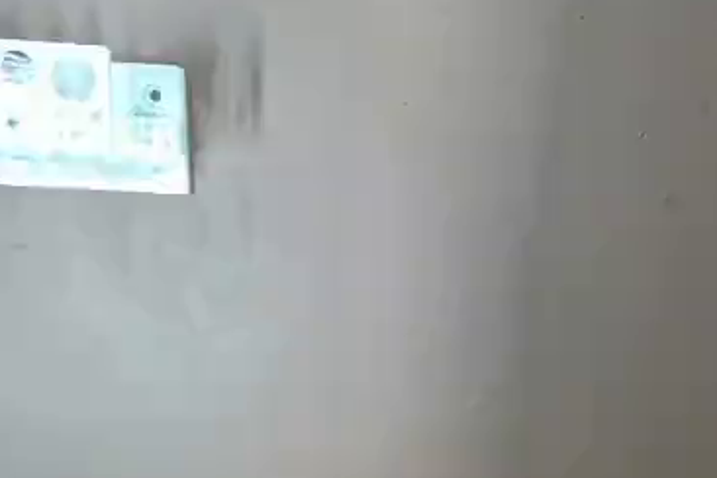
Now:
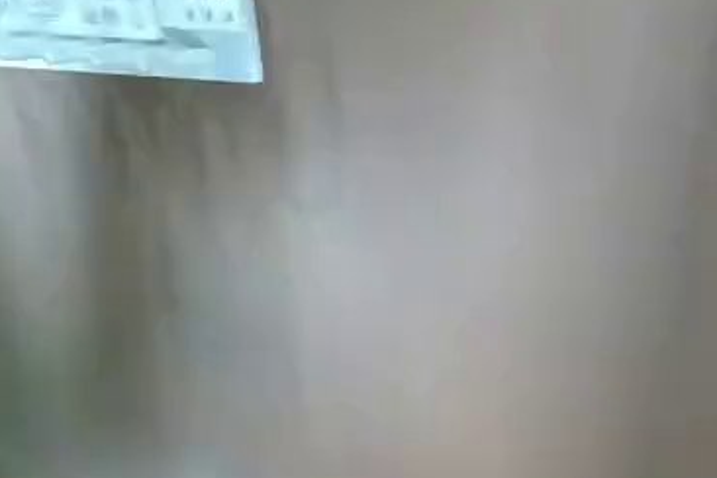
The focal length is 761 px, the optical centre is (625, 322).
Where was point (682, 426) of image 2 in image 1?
[534, 474]
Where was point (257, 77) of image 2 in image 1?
[184, 190]
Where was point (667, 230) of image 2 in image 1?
[513, 306]
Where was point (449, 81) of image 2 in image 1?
[341, 193]
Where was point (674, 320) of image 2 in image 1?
[522, 381]
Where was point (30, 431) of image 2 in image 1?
out of view
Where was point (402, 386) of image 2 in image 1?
[291, 451]
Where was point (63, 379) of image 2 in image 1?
out of view
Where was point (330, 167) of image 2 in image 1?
[240, 262]
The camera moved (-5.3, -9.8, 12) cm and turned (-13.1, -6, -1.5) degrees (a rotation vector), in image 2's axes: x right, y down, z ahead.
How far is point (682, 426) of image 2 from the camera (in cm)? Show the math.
Match in image 1: (534, 474)
Lens distortion: small
Without the rotation = (534, 474) rotated by (13.1, 6, 1.5) degrees = (614, 296)
Parallax in y = 296 − 426 = -130 px
Pixels from centre = 296 − 322 = -26 px
Depth = (focal length × move down − pixels from centre × move ahead) / parallax = (761 × (-9.8) − (-26) × 12) / (-130) = (-7457.8 − (-312)) / (-130) = -7145.8 / (-130) = 55.0 cm
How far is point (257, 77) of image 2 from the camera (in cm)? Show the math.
Match in image 1: (184, 190)
Lens distortion: small
Without the rotation = (184, 190) rotated by (13.1, 6, 1.5) degrees = (265, 2)
Parallax in y = 2 − 77 = -75 px
Pixels from centre = 2 − 322 = -320 px
Depth = (focal length × move down − pixels from centre × move ahead) / parallax = (761 × (-9.8) − (-320) × 12) / (-75) = (-7457.8 − (-3840)) / (-75) = -3617.8 / (-75) = 48.2 cm
